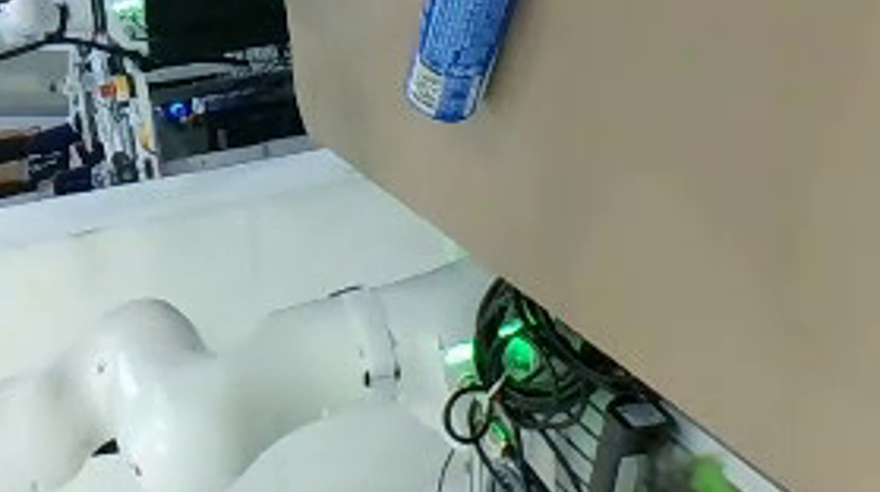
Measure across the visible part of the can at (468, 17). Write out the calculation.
True size ≈ 5.1 cm
Edge pixels: (423, 7), (506, 27)
Size in pixels = √((506 - 423)² + (27 - 7)²) = 85 px
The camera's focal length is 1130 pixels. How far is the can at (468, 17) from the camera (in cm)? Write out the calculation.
Distance from the camera = focal length · true size / size in pixels = 1130 · 5.1 / 85 = 67.8 cm
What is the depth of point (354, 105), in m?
1.006
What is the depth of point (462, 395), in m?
1.021
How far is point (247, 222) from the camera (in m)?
2.075
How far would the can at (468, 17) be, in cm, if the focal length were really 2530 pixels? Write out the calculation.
Distance from the camera = focal length · true size / size in pixels = 2530 · 5.1 / 85 = 151.8 cm
